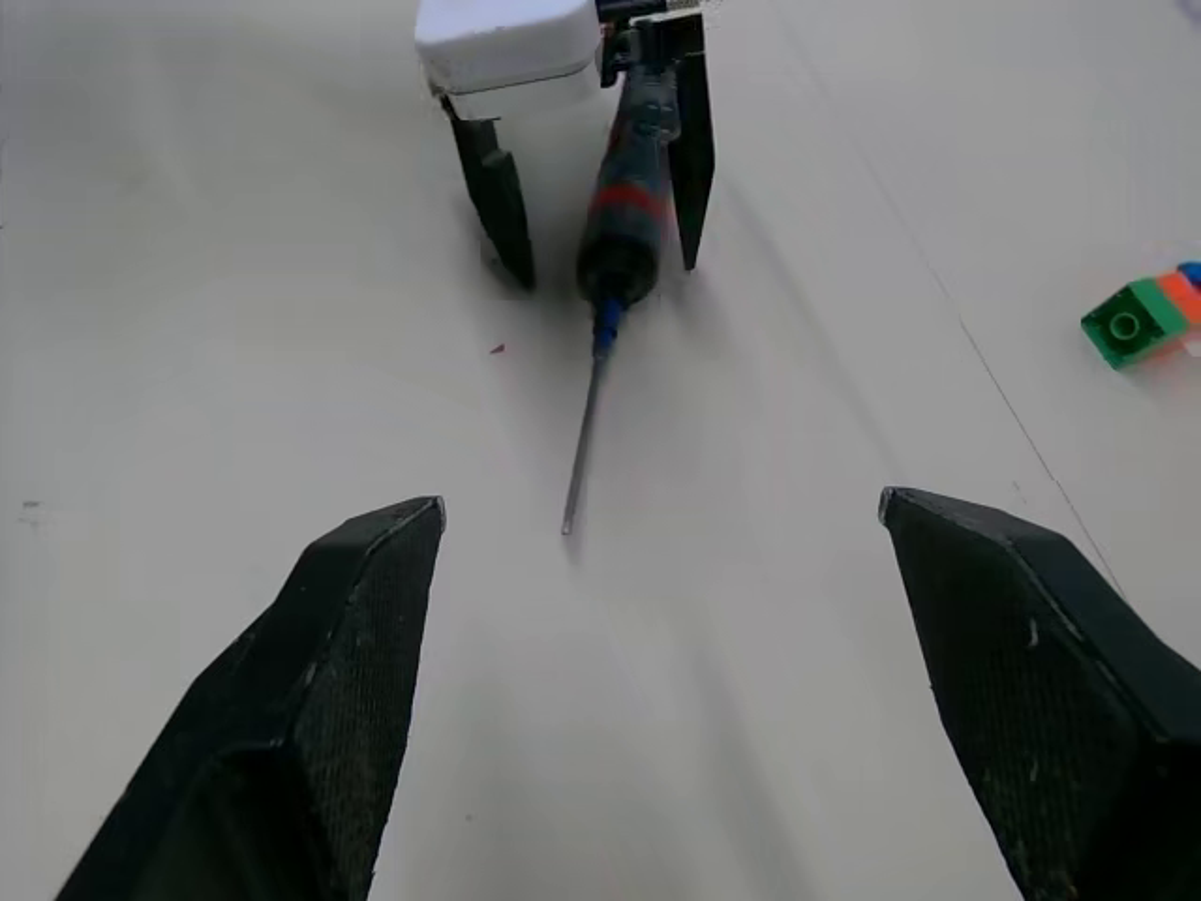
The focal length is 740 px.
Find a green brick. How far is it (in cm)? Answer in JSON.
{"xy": [1136, 320], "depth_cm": 35.8}
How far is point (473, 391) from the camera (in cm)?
28.0
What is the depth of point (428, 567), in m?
0.10
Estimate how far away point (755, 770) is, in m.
0.23
